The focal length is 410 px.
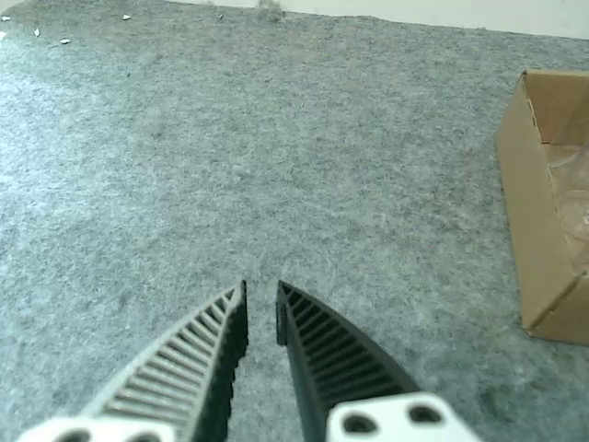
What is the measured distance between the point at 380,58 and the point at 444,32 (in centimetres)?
8.1

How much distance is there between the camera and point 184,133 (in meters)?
0.35

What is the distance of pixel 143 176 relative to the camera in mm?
324

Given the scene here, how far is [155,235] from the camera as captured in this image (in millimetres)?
289

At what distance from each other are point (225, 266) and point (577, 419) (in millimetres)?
212

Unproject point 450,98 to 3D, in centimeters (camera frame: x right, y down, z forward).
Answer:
(13.9, -11.2, 36.8)

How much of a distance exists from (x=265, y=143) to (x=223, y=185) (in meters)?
0.06

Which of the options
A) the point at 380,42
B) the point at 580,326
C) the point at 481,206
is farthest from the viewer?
the point at 380,42

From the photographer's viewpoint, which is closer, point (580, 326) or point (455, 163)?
point (580, 326)

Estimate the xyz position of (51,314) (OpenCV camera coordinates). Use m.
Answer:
(-0.150, 0.056, 0.259)

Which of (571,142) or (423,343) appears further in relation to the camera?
(571,142)

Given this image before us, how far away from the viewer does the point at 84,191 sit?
0.32 metres

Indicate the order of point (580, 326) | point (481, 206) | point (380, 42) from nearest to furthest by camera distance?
point (580, 326), point (481, 206), point (380, 42)

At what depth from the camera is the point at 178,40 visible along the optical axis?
44.3 centimetres

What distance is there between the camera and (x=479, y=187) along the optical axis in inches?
12.06

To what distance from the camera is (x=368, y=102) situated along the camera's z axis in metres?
0.37

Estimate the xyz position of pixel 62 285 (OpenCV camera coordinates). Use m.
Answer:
(-0.150, 0.040, 0.270)

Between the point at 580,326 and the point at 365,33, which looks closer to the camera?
the point at 580,326

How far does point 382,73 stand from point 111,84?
0.849 ft

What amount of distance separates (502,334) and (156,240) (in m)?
0.23

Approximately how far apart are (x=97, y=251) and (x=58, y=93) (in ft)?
0.67

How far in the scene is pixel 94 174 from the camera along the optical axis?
1.074 ft

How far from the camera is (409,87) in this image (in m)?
0.38
